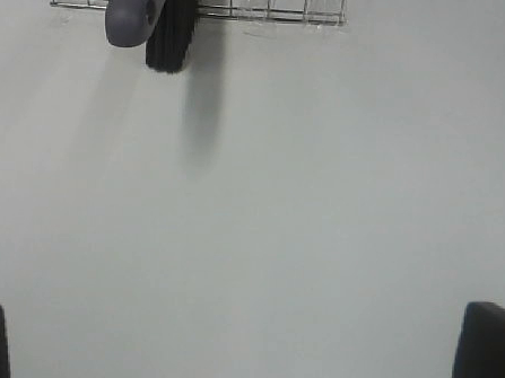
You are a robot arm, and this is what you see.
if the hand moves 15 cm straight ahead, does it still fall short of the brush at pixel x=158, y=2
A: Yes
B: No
A

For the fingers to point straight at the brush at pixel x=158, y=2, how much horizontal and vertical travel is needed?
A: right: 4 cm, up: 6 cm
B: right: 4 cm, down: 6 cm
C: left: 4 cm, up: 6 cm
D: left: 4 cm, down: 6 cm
C

